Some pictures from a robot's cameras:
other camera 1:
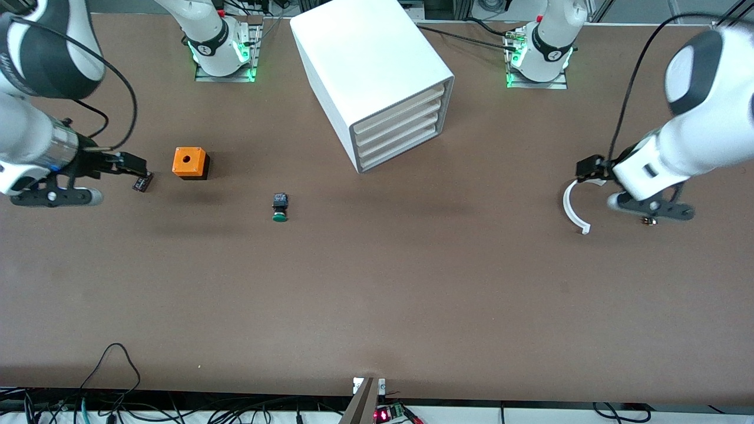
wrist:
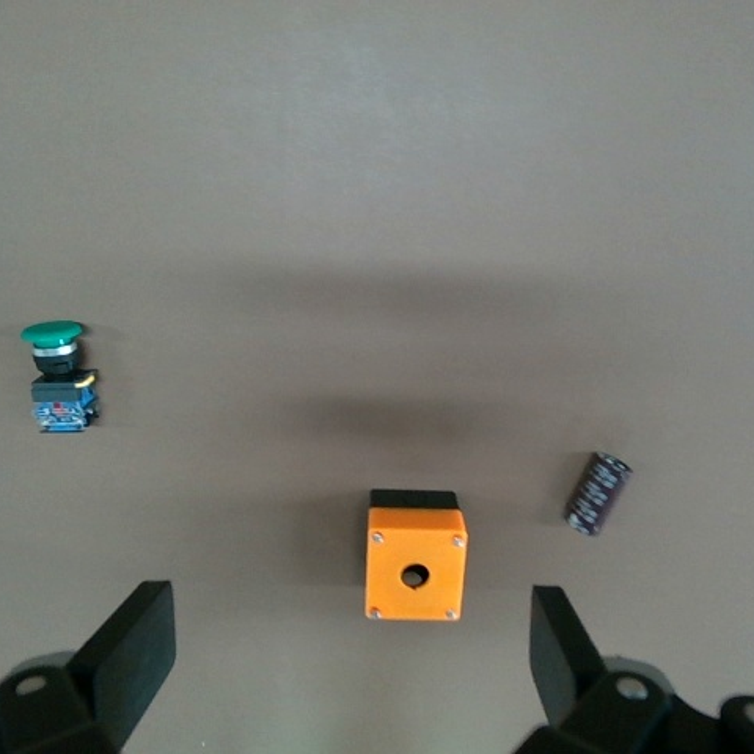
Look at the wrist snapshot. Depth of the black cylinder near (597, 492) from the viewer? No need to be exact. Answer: 48 centimetres
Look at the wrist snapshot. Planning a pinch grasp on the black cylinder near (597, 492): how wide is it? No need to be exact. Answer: 3 centimetres
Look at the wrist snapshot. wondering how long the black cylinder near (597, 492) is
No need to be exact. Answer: 6 centimetres
